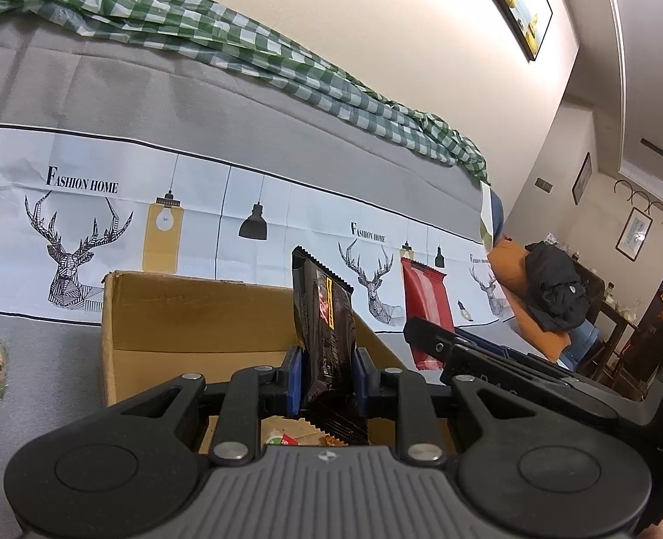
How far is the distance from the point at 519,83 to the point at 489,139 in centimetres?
39.0

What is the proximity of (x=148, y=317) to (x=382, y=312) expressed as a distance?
1.794 feet

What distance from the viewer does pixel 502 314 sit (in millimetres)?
1074

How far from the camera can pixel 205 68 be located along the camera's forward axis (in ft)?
1.468

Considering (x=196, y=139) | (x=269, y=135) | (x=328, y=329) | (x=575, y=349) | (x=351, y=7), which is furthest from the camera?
(x=575, y=349)

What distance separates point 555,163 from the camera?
8.017 feet

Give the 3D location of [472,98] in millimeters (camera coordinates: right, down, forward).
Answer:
(555, -676, 1093)

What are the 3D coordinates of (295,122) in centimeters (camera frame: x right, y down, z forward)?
(-7.1, -28.9, 60.0)

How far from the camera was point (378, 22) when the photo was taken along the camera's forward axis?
0.731m

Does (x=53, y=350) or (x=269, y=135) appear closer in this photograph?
(x=53, y=350)

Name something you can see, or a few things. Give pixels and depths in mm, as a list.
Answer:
- open cardboard box (192, 316): 327 mm
- dark brown snack packet (327, 329): 134 mm
- grey cloth (50, 334): 276 mm

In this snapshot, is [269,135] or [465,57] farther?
[465,57]

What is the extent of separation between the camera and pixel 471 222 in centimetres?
116.9

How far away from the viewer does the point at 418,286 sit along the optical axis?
225 mm

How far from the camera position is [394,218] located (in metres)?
0.840

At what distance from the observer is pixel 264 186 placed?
1.930 ft

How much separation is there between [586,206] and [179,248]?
3979 mm

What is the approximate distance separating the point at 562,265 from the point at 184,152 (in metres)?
1.352
